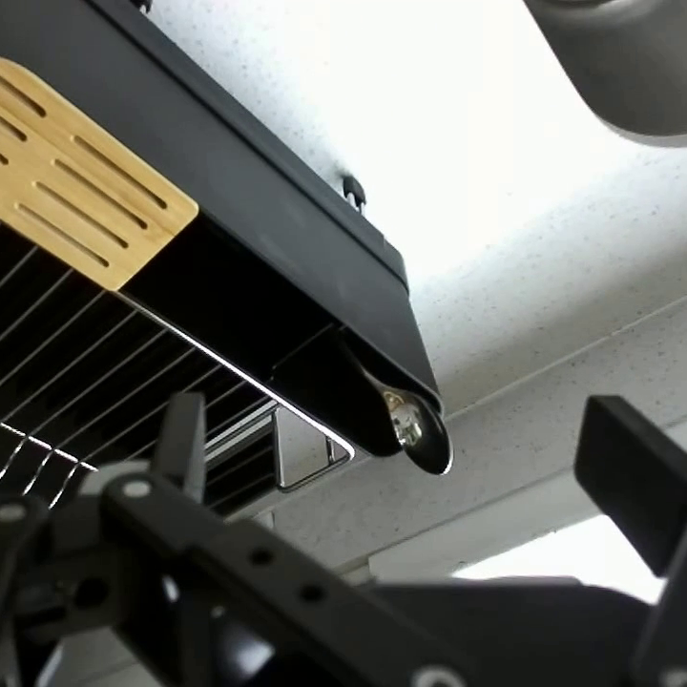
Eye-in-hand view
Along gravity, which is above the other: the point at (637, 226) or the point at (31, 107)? The point at (31, 107).
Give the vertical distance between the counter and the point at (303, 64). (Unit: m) 0.000 m.
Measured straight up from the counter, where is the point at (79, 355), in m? 0.093 m.
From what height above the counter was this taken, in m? 0.442 m.
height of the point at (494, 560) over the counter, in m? 0.172 m.
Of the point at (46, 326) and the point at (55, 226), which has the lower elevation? The point at (46, 326).
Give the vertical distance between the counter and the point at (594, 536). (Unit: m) 0.175 m.
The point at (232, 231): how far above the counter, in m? 0.193 m.
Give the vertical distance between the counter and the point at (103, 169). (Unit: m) 0.193 m.
